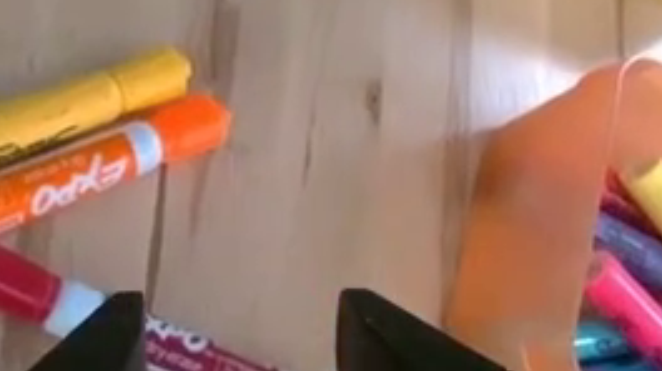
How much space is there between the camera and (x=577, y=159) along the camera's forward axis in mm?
298

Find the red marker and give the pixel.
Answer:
[159,339]

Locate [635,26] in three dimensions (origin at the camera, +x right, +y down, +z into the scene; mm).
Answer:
(143, -76, 423)

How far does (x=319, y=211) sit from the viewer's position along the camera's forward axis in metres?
0.300

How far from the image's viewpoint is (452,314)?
324mm

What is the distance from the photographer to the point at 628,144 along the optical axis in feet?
1.162

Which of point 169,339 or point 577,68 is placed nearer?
point 169,339

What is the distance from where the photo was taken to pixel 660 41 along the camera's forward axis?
0.432 meters

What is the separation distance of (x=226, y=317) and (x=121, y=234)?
0.150 feet

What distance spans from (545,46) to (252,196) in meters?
0.170

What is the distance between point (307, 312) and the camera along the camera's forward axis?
0.952 ft

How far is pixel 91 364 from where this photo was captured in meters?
0.081

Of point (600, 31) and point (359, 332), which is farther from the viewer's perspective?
point (600, 31)

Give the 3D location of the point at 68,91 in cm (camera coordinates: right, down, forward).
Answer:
(-7.9, -2.9, 23.7)

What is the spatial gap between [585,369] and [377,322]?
26.5cm

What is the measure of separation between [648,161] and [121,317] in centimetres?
30.1

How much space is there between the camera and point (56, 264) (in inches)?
9.46

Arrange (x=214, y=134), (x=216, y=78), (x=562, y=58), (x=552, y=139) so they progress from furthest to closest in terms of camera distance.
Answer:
1. (x=562, y=58)
2. (x=552, y=139)
3. (x=216, y=78)
4. (x=214, y=134)
